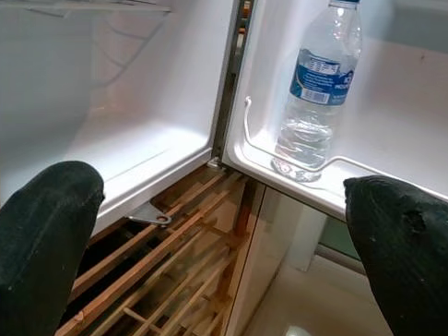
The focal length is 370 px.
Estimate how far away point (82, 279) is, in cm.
31.7
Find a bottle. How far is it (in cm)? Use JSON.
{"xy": [328, 55], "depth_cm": 37.9}
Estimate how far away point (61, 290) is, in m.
0.08
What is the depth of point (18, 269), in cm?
5.9
